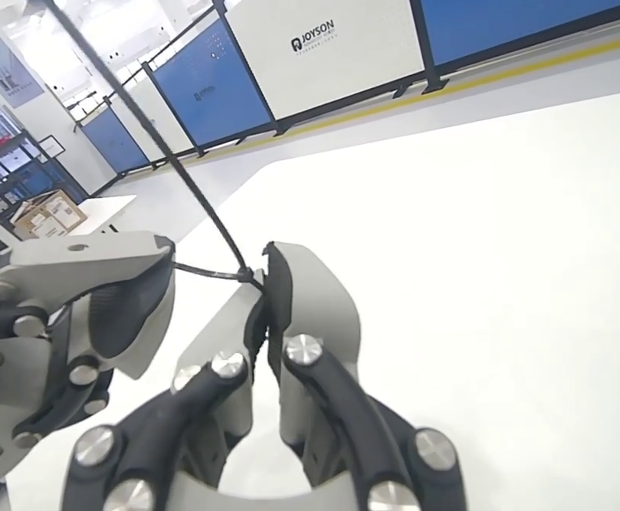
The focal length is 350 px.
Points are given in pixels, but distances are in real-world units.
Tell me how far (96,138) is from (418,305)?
446.4cm

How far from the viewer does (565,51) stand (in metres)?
1.59

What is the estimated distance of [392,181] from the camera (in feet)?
1.29

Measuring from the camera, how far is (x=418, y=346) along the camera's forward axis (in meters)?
0.23

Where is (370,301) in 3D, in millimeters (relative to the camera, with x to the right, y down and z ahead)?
(48, 38, 277)

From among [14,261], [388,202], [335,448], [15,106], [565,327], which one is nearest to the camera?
[335,448]

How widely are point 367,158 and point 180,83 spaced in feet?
8.96

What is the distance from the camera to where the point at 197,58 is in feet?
8.03

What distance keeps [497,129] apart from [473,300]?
0.24 m

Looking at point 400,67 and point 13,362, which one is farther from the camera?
point 400,67

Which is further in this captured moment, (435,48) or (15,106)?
(15,106)

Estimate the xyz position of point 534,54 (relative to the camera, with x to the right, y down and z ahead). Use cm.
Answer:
(105.7, -94.9, 170.4)

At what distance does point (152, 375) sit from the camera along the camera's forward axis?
32.2 cm

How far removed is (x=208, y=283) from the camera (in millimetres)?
403

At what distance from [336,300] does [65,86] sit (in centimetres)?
493.6

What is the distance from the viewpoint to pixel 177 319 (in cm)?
37.6

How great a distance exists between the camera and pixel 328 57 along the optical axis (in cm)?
201.3

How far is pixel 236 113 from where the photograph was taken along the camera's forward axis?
2638 millimetres

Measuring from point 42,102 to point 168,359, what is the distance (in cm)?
360.6

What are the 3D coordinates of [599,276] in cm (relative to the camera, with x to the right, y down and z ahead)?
(17.3, 1.3, 21.3)

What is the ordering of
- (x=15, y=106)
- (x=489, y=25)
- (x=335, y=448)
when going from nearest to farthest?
(x=335, y=448)
(x=489, y=25)
(x=15, y=106)

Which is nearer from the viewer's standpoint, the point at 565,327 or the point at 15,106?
the point at 565,327
